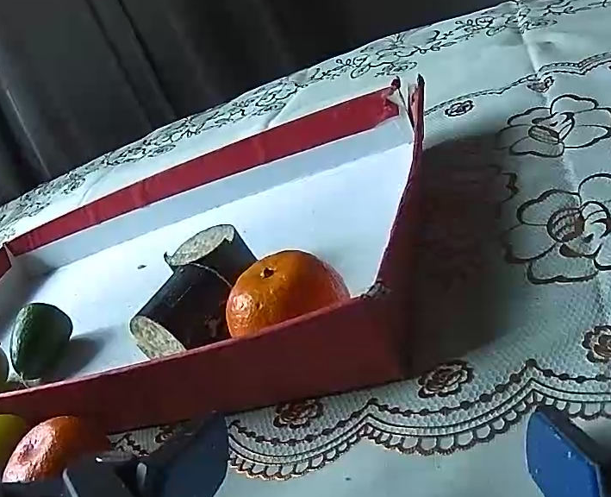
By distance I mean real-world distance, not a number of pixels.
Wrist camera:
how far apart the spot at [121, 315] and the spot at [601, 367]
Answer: Approx. 24.2cm
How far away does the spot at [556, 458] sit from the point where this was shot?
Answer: Approx. 10.9cm
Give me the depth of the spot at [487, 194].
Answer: Approx. 27.3cm
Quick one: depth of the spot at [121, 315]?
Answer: Approx. 32.7cm
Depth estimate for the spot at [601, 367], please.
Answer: Approx. 16.5cm
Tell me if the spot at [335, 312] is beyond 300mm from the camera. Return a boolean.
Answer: False
